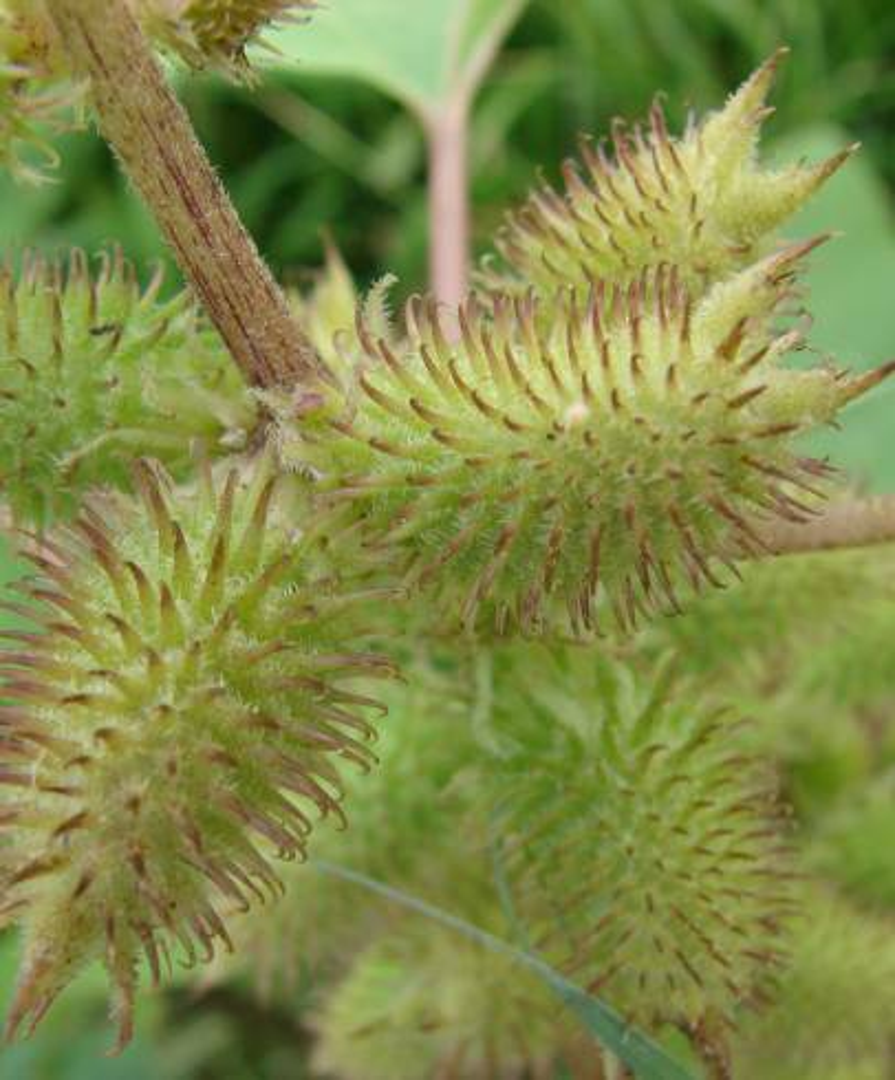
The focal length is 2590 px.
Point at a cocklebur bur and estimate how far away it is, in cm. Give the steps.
Position in the image: (638, 836)
Opposite edges: (536, 646), (735, 1026)
Span in pixels = sqrt((735 - 536)^2 + (1026 - 646)^2) = 429 px
Physical span: about 2.2 cm
Distance = focal length * physical span / span in pixels = 2590 * 2.2 / 429 = 13.3 cm
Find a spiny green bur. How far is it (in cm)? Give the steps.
Position in the image: (572, 448)
Opposite edges: (311, 492), (885, 373)
Span in pixels = sqrt((885 - 311)^2 + (492 - 373)^2) = 586 px
Physical span: about 2.6 cm
Distance = focal length * physical span / span in pixels = 2590 * 2.6 / 586 = 11.5 cm
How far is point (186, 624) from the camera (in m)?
0.11
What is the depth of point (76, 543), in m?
0.12
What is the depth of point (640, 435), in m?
0.11
